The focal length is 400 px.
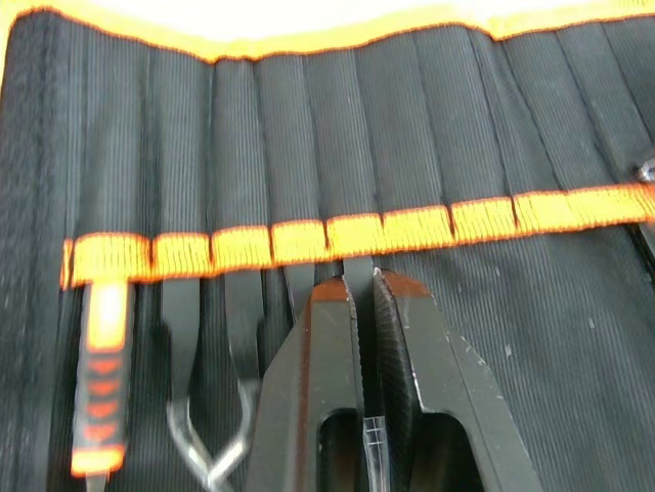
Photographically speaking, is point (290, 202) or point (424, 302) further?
point (290, 202)

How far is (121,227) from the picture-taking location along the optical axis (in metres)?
0.096

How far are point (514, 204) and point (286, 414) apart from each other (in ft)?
0.255

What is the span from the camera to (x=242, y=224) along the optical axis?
10.1 cm

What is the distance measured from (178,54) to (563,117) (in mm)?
113

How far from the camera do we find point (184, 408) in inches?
3.53

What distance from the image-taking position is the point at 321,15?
0.122 metres

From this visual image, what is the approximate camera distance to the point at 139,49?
117mm

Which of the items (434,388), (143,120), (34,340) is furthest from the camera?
(143,120)

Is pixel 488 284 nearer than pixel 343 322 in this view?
No

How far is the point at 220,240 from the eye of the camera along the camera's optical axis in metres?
0.100

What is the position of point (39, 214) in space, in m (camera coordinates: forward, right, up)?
(0.096, -0.070, 0.007)

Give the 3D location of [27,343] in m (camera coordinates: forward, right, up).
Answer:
(0.084, -0.064, -0.021)

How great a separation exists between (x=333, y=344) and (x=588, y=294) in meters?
0.072

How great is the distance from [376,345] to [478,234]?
0.127 feet

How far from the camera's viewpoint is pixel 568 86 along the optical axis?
0.388ft

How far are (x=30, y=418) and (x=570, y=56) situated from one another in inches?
6.70

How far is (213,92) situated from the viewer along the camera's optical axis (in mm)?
118

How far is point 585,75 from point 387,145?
0.065 m

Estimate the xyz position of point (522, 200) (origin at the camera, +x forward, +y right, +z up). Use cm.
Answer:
(10.3, 5.0, 1.1)

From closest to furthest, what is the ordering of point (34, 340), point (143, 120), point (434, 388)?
point (434, 388) → point (34, 340) → point (143, 120)

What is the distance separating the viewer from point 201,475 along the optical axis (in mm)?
86
